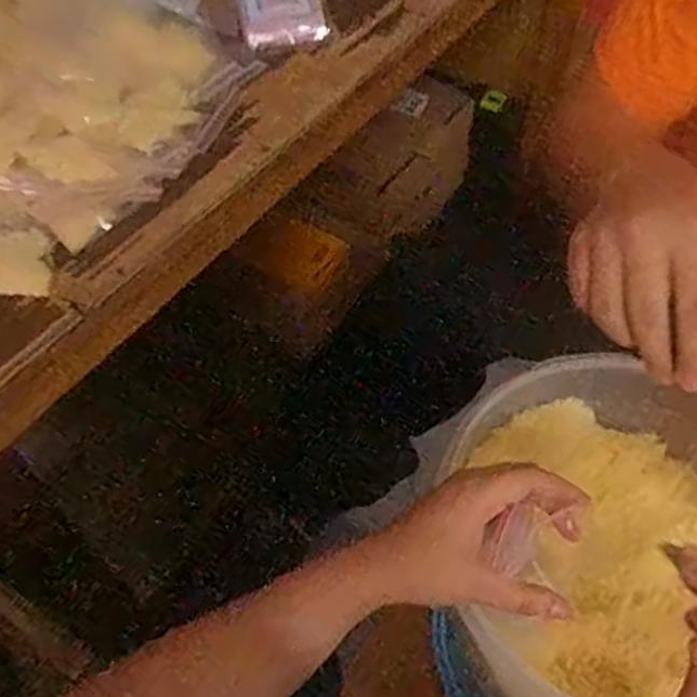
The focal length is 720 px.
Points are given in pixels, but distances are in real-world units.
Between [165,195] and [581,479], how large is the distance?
413 millimetres

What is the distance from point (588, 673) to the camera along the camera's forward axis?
553 millimetres

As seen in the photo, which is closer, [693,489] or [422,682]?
[693,489]

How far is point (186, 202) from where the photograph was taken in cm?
53.7

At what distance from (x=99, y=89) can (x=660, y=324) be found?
0.484m

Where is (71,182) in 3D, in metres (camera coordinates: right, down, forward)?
(-0.201, -0.121, 0.516)

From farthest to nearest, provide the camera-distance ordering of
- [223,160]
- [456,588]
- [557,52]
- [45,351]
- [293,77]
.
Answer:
[557,52], [293,77], [223,160], [45,351], [456,588]

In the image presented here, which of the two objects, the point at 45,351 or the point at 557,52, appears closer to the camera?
the point at 45,351

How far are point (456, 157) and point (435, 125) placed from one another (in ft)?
0.207

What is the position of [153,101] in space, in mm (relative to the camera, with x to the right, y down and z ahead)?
(-161, -204, 582)

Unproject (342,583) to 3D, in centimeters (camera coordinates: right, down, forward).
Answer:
(-0.4, 13.9, 43.5)

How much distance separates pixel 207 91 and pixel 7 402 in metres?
0.308

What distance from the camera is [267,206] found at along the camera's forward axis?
1.963 ft

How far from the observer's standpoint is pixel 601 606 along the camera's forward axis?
56.5cm

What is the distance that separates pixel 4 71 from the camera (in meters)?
0.550

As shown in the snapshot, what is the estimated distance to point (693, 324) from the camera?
418mm

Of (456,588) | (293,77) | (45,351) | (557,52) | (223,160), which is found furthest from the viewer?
(557,52)

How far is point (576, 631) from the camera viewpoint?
1.853ft

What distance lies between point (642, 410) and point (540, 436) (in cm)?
9.3

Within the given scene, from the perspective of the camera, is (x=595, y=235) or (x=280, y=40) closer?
(x=595, y=235)

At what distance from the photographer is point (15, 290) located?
0.487 meters

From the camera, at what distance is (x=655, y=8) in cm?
60.5

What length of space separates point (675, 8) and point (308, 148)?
333mm
